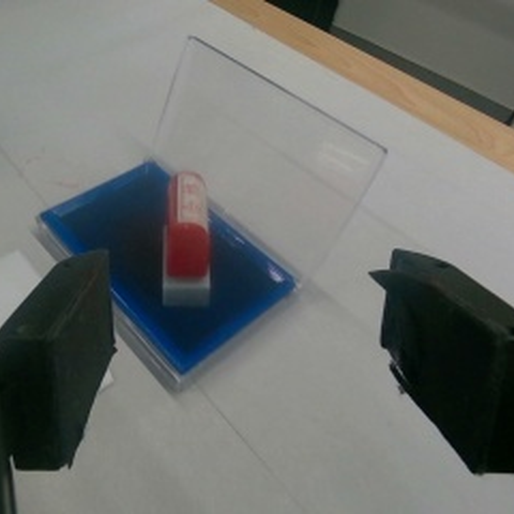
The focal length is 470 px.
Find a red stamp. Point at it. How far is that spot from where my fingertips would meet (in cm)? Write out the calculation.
Where the fingertips would meet: pixel (243, 283), depth ~ 11.2 cm
Red stamp: pixel (189, 240), depth ~ 21.1 cm
Ahead = object depth - fingertip depth = 21.1 - 11.2 = 9.9 cm
Right of the fingertips ~ -1.7 cm
Down from the fingertips ~ -1.3 cm
Distance = sqrt(ahead**2 + right**2 + down**2) = sqrt(9.9**2 + (-1.7)**2 + (-1.3)**2) = 10.1 cm
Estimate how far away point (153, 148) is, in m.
0.348
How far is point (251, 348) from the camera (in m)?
0.244
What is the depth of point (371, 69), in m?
0.488
